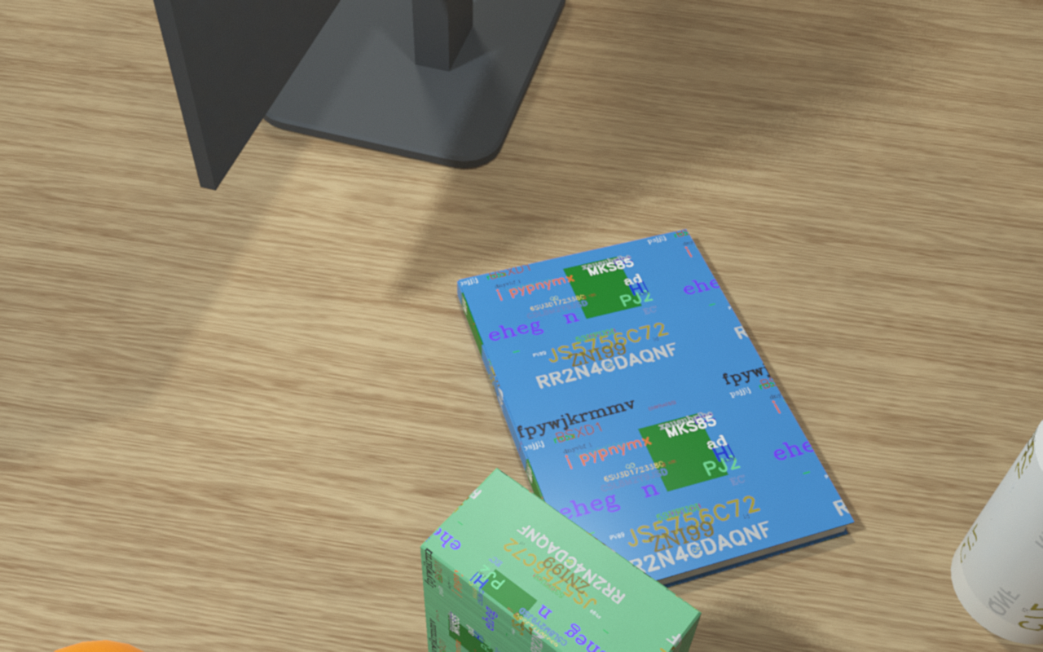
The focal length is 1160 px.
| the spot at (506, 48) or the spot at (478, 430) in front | spot at (478, 430) |
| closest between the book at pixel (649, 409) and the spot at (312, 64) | book at pixel (649, 409) |
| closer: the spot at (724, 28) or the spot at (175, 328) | spot at (175, 328) |
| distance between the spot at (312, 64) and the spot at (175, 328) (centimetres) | 23.5 |
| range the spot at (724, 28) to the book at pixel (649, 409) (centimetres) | 36.6 |
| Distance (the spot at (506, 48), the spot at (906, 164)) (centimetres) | 28.6 |
